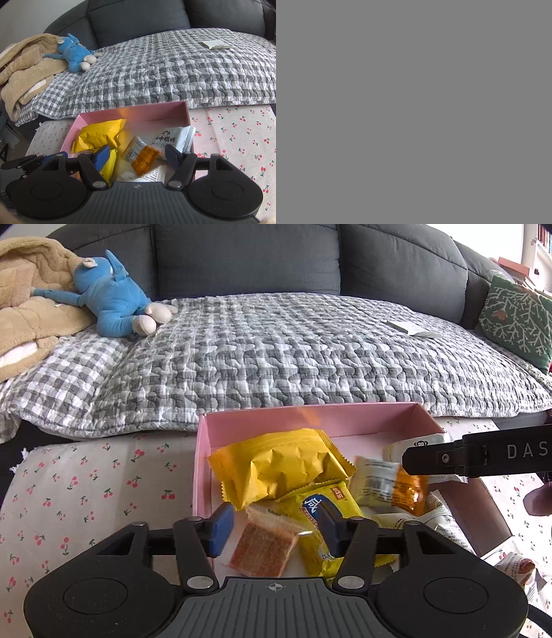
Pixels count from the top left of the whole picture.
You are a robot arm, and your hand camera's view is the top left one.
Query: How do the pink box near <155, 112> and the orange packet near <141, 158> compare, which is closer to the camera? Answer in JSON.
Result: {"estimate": "orange packet"}
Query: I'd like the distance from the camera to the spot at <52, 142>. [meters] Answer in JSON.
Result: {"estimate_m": 0.329}
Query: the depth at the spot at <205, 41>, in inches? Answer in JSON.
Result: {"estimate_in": 12.8}
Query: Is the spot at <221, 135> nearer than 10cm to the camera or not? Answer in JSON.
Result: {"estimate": false}
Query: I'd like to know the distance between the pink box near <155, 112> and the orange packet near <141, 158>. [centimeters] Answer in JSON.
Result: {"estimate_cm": 10.2}
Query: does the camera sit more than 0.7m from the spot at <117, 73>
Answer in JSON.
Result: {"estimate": false}
